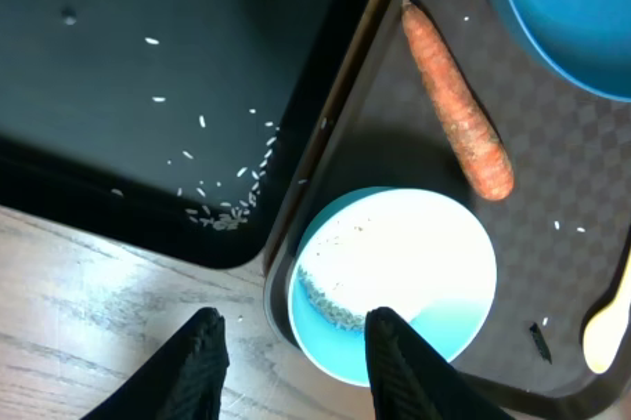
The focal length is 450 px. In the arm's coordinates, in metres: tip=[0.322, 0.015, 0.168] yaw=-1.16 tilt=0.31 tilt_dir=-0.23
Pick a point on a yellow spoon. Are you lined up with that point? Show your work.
Yellow spoon: at (606, 328)
Spot straight below the gripper: (234, 167)
Offset right in the image ≈ 0.270 m
Offset up in the image ≈ -0.127 m
Image right, in the arm's axes = (cos(yaw), sin(yaw)) = (cos(-1.16), sin(-1.16)) = (0.399, -0.917)
Image up, in the arm's axes = (-sin(yaw), cos(yaw)) = (0.917, 0.399)
Move = offset right × image right + offset up × image up = 0.270 × (0.399, -0.917) + (-0.127) × (0.917, 0.399) = (-0.009, -0.298) m
Target = tip + move = (0.322, 0.015) + (-0.009, -0.298) = (0.313, -0.283) m
Distance to move = √((-0.009)² + (-0.298)²) = 0.298 m
Lined up (within 0.02 m)? 0.298 ≥ 0.02, so no
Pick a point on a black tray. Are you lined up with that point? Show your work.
Black tray: at (587, 142)
Spot straight below the gripper: (234, 167)
Offset right in the image ≈ 0.234 m
Offset up in the image ≈ 0.011 m
Image right, in the arm's axes = (cos(yaw), sin(yaw)) = (cos(-1.16), sin(-1.16)) = (0.399, -0.917)
Image up, in the arm's axes = (-sin(yaw), cos(yaw)) = (0.917, 0.399)
Move = offset right × image right + offset up × image up = 0.234 × (0.399, -0.917) + 0.011 × (0.917, 0.399) = (0.103, -0.210) m
Target = tip + move = (0.322, 0.015) + (0.103, -0.210) = (0.425, -0.195) m
Distance to move = √(0.103² + (-0.210)²) = 0.234 m
Lined up (within 0.02 m)? 0.234 ≥ 0.02, so no
